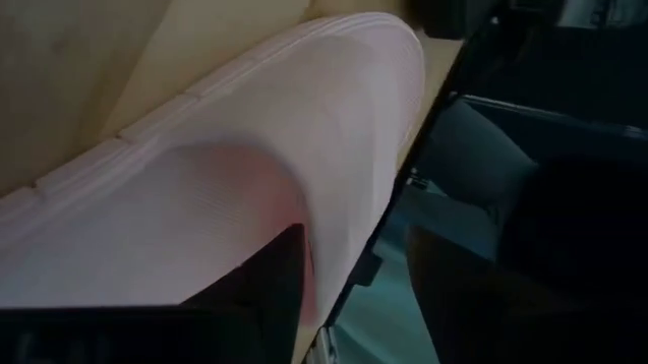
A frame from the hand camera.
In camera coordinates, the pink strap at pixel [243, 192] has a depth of 163 millimeters.
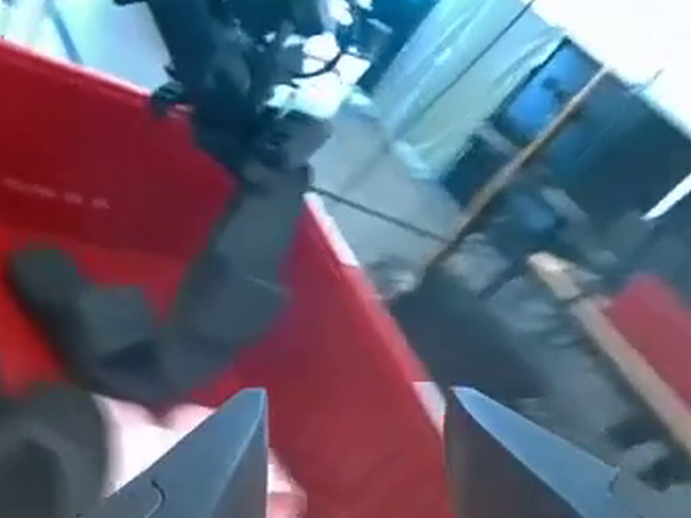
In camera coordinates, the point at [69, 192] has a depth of 710 millimeters.
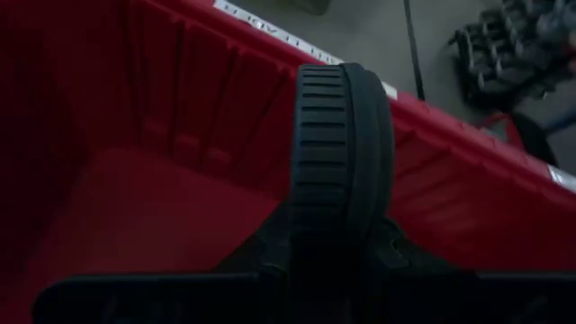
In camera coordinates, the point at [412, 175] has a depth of 243 millimeters.
